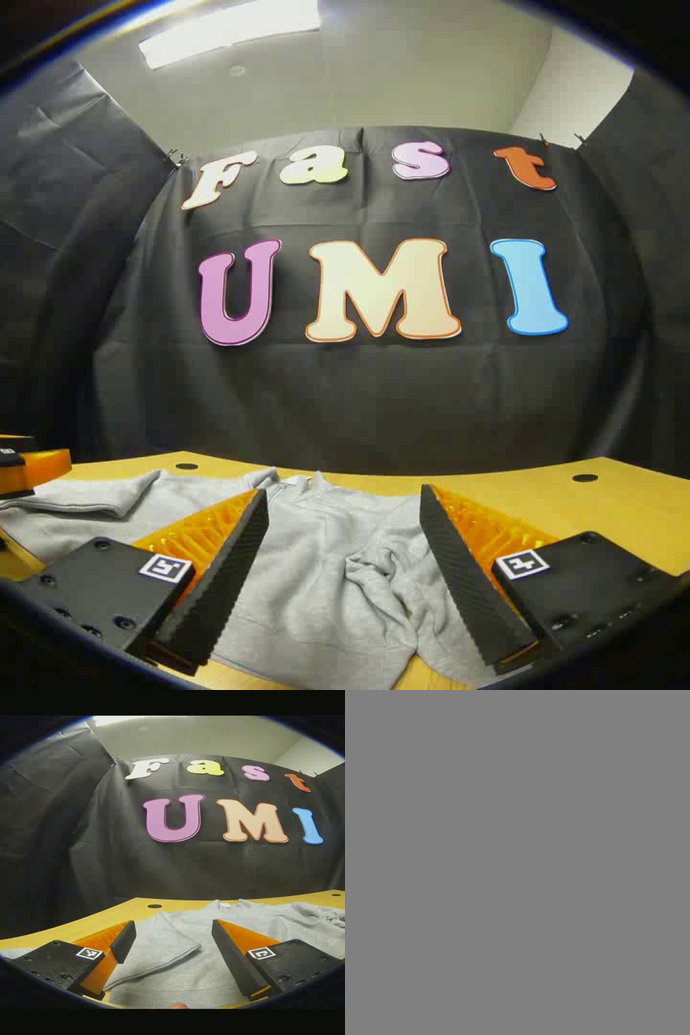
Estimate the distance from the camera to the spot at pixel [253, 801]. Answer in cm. 64.4 centimeters
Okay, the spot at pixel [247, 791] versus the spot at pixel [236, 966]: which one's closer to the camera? the spot at pixel [236, 966]
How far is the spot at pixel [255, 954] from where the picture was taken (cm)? 5.8 centimeters
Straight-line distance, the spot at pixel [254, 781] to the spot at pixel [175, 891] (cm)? 81.1 centimeters
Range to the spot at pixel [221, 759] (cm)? 69.7 centimeters
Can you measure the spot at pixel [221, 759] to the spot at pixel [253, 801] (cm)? 38.2 centimeters
